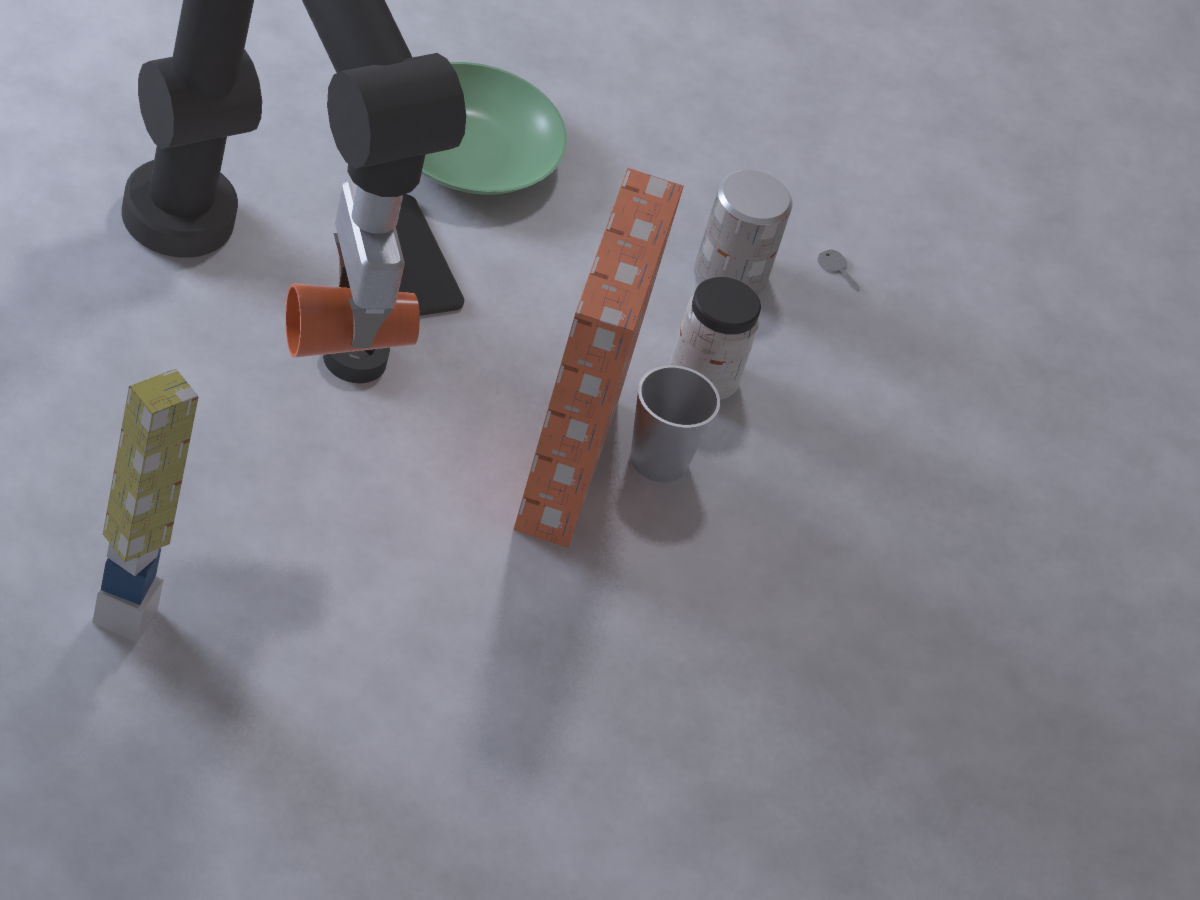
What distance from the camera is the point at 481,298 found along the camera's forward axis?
404.6 centimetres

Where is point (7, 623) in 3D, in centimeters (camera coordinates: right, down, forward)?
(-51.5, 15.1, 366.1)

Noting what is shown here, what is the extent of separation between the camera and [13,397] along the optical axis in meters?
3.839

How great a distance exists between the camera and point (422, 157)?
11.674 ft

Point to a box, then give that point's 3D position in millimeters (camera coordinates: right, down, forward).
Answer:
(150, 464), at (-375, 12, 3513)

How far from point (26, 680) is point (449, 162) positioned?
31.43 inches

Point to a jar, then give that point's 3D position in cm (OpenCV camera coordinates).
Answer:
(718,332), at (11.1, -11.0, 394.5)

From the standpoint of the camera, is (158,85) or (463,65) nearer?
(158,85)

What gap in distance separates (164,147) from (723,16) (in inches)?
29.44

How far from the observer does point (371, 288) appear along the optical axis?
141.90 inches

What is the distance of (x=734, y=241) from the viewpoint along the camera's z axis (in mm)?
4059

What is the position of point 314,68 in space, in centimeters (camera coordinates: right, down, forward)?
(-28.6, -38.2, 421.6)

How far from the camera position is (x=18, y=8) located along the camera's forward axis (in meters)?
4.187

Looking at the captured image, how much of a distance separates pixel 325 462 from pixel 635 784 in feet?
1.436

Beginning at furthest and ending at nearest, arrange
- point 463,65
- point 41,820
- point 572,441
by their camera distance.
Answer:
1. point 463,65
2. point 572,441
3. point 41,820

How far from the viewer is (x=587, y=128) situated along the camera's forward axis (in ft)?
13.905

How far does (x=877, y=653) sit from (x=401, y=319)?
0.542 metres

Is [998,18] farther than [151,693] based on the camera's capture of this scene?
Yes

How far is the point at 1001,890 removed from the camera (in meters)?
3.686
